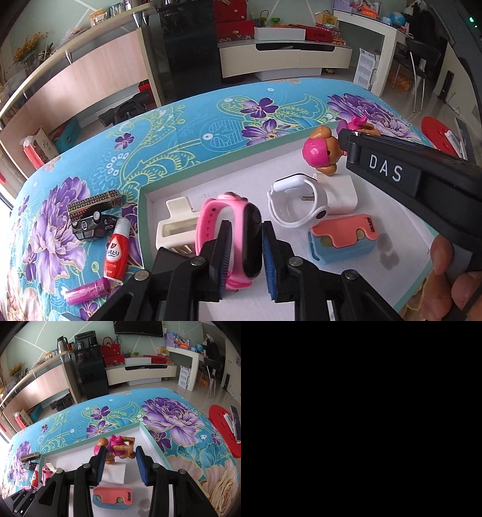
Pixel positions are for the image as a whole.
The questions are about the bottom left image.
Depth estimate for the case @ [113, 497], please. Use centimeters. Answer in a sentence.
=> The case @ [113, 497] lies at roughly 11.9 cm from the camera.
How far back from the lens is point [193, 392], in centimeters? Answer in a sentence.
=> Looking through the camera, point [193, 392] is about 116.9 cm away.
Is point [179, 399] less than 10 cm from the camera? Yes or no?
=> No
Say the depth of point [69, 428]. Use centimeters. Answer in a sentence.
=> From the viewpoint of this photo, point [69, 428] is 26.7 cm away.
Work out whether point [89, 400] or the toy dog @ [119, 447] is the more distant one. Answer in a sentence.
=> Of the two, point [89, 400] and the toy dog @ [119, 447], the farther is point [89, 400].
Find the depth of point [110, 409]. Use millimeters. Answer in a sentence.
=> The distance from the camera to point [110, 409] is 304 mm.
